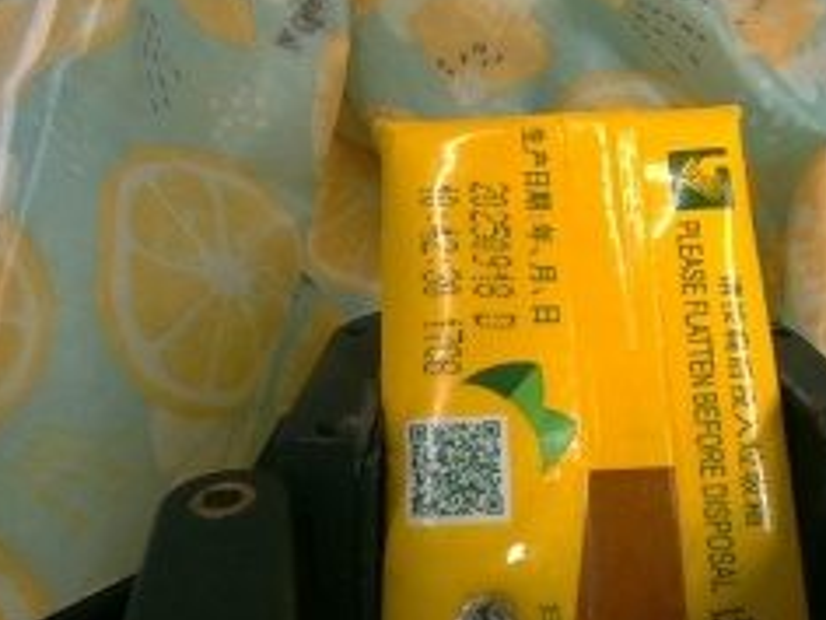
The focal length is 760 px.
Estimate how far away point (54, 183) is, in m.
0.105
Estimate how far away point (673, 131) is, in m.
0.084
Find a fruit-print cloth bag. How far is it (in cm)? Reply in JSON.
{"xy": [110, 260], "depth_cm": 11.1}
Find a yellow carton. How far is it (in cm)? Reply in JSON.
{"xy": [600, 611], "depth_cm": 7.4}
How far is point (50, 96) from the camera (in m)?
0.106
